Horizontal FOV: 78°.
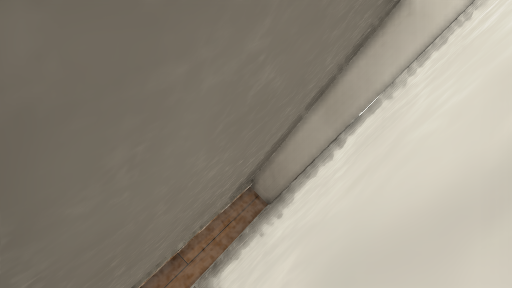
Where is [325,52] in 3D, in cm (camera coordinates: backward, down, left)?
(-85.5, -24.6, -18.6)

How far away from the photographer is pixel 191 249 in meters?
1.718

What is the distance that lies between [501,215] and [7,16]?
219 millimetres

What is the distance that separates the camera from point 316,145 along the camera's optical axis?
1725 millimetres

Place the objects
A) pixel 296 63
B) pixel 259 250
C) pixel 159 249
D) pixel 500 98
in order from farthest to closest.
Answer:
pixel 159 249, pixel 296 63, pixel 259 250, pixel 500 98

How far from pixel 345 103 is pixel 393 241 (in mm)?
1487

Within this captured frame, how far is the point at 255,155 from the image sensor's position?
4.358ft

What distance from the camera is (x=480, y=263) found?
69 millimetres

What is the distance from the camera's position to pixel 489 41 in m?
0.269

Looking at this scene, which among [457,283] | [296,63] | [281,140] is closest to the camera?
[457,283]

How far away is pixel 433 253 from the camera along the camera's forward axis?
0.087 meters

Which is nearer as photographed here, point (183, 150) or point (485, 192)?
point (485, 192)

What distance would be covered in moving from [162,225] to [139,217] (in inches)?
10.48

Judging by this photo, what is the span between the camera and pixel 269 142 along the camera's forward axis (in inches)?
53.79

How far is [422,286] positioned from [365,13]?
3.054 feet

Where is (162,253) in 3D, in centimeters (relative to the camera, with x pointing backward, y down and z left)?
(-136.7, 47.0, 40.1)

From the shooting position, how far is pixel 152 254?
3.815 feet

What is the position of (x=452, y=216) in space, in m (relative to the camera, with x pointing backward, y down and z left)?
(-0.094, 0.021, -0.058)

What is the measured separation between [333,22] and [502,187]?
66.3cm

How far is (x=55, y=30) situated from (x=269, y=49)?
0.349m

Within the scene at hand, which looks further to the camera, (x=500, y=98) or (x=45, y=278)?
(x=45, y=278)

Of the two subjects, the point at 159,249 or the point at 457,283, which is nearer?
the point at 457,283

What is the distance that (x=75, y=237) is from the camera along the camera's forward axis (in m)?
0.457
